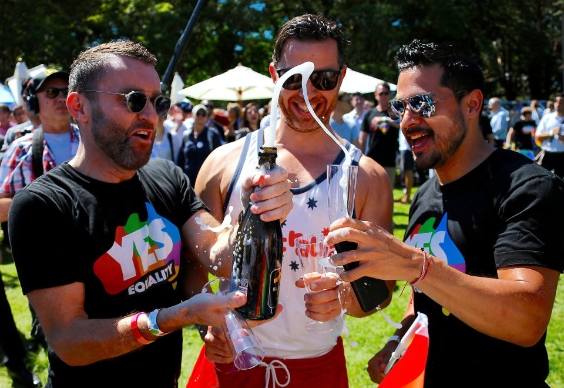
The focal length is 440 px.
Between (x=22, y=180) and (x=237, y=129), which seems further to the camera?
(x=237, y=129)

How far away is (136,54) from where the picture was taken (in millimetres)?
1940

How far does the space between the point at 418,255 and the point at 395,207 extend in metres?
9.01

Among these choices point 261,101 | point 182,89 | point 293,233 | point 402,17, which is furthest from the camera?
point 261,101

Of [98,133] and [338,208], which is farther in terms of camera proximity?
[98,133]

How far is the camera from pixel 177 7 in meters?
26.4

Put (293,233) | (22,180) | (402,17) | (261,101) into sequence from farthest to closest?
1. (261,101)
2. (402,17)
3. (22,180)
4. (293,233)

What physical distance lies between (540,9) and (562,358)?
34.4m

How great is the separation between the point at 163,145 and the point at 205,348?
21.6 feet

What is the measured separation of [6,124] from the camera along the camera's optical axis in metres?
8.73

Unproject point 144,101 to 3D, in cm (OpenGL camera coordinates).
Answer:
(-59, 39, -190)

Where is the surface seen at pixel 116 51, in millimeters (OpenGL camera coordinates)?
(-716, 617, -1914)

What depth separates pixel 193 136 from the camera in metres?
8.41

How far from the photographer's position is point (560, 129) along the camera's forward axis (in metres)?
9.22

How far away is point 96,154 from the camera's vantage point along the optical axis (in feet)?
6.29

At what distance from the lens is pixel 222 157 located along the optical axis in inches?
96.7

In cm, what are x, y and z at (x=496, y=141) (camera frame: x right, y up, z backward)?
(672, 165, -1384)

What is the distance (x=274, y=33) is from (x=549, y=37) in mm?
20423

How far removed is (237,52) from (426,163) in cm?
2909

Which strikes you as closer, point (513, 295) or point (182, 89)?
point (513, 295)

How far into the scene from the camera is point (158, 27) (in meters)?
24.5

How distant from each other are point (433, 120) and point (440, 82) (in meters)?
0.19

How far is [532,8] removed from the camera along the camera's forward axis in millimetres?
30297
